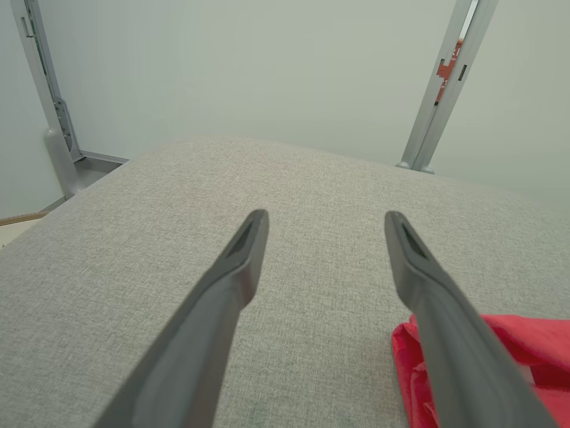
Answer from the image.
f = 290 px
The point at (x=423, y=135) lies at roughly 706 mm from the camera.
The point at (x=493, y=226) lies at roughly 313 mm from the camera.
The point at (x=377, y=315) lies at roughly 212 mm from the camera.
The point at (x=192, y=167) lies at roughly 367 mm from the camera.
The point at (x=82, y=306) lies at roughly 209 mm from the camera.
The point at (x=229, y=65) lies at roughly 706 mm from the camera.
